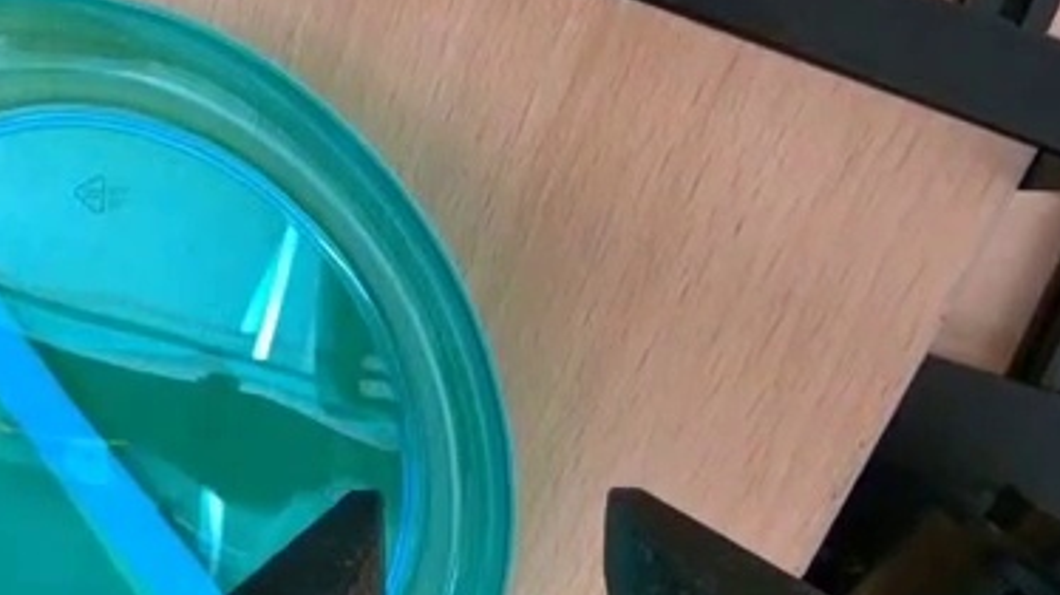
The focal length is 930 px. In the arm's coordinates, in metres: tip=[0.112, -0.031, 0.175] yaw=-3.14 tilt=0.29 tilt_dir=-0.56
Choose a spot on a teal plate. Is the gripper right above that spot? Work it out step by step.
Teal plate: at (58, 361)
Going straight down, the gripper lands at: (555, 409)
Gap right in the picture ≈ -0.088 m
Gap up in the picture ≈ 0.007 m
Picture right, in the arm's axes = (cos(yaw), sin(yaw)) = (cos(-3.14), sin(-3.14)) = (-1.000, -0.002)
Picture up, in the arm's axes = (-sin(yaw), cos(yaw)) = (0.002, -1.000)
Move = gap right × picture right + gap up × picture up = -0.088 × (-1.000, -0.002) + 0.007 × (0.002, -1.000) = (0.088, -0.007) m
New position = tip + move = (0.112, -0.031) + (0.088, -0.007) = (0.200, -0.038) m
Length of the move = √(0.088² + (-0.007)²) = 0.088 m
Lined up (within 0.02 m)? 0.088 ≥ 0.02, so no
